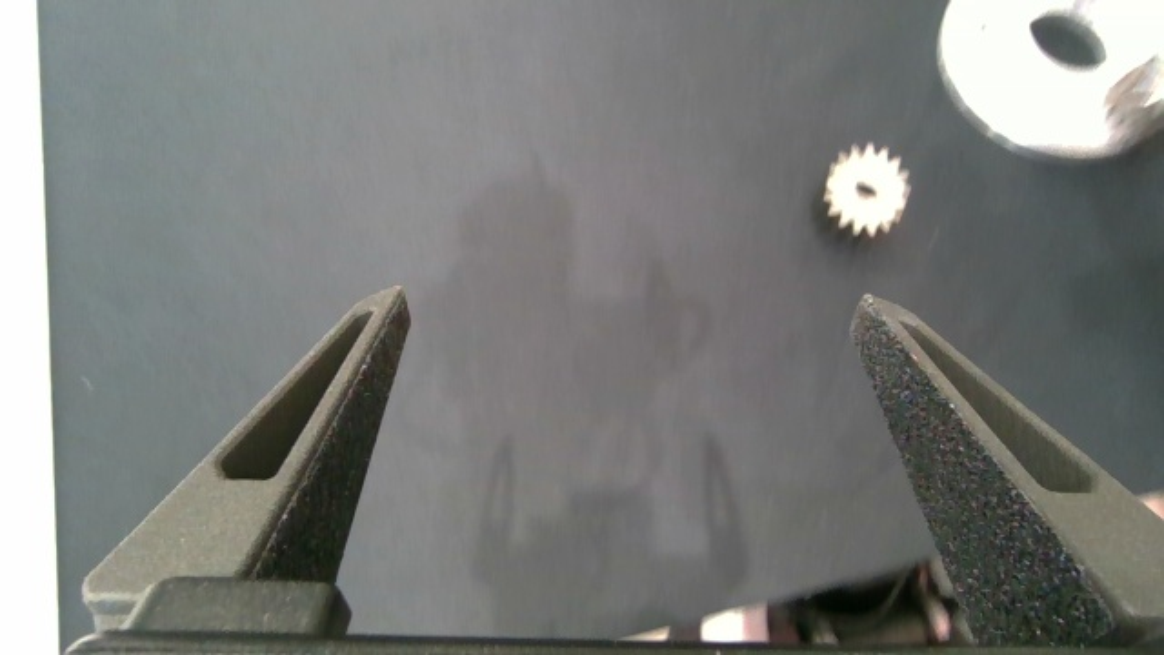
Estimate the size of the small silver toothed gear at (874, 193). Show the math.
Actual size ~ 4.1 cm
Opposite edges: (828, 180), (905, 202)
Size in the image = sqrt((905 - 828)**2 + (202 - 180)**2) = 80 px
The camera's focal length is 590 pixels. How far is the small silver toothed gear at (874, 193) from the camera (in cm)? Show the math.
Distance from the camera = focal length * actual size / size in the image = 590 * 4.1 / 80 = 30.2 cm
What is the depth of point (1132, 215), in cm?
32.8
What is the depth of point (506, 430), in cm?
30.5
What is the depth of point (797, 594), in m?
0.287
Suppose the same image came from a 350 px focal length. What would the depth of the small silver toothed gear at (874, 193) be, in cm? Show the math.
Distance from the camera = focal length * actual size / size in the image = 350 * 4.1 / 80 = 17.9 cm
